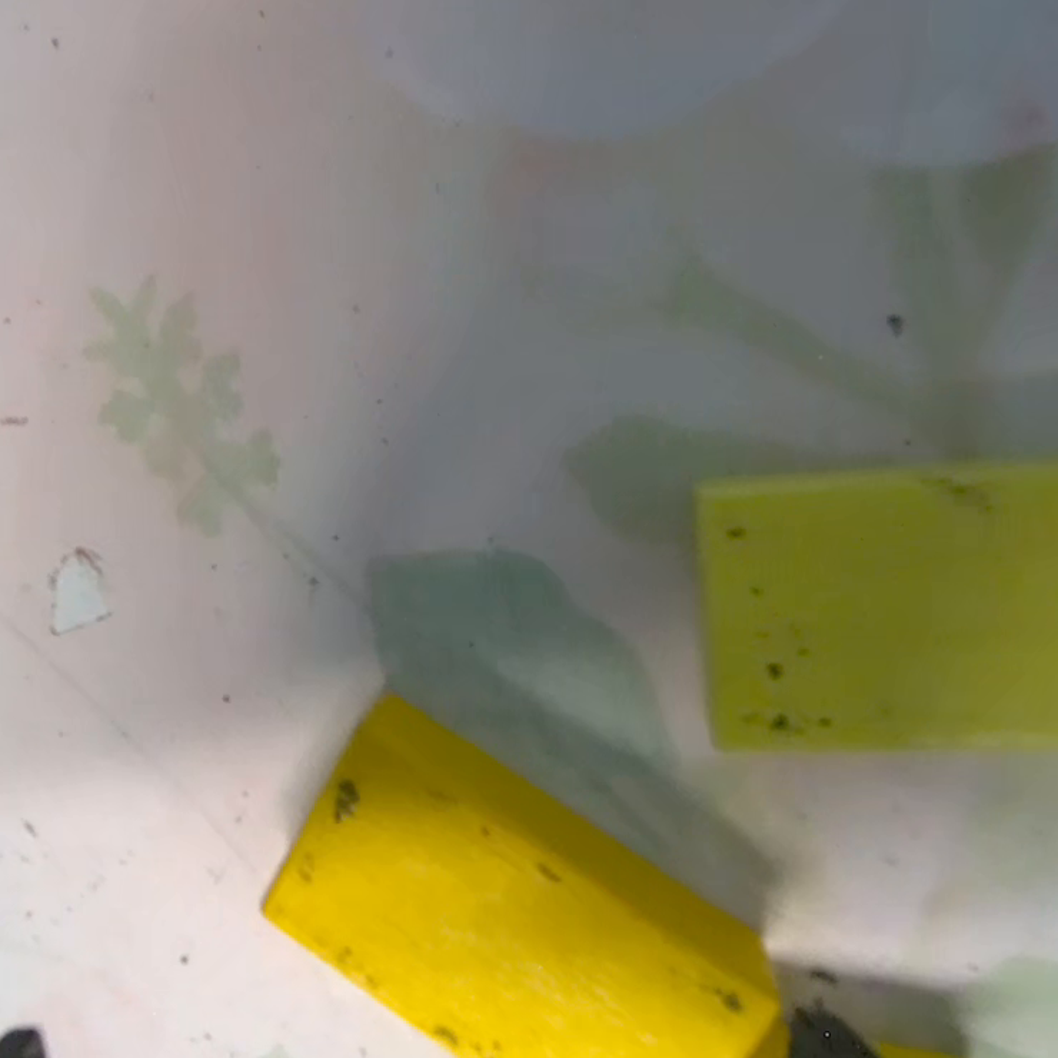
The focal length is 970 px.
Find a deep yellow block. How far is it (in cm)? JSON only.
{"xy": [473, 905], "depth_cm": 12.0}
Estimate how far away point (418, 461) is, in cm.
13.0
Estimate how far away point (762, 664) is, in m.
0.11
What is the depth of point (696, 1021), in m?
0.12
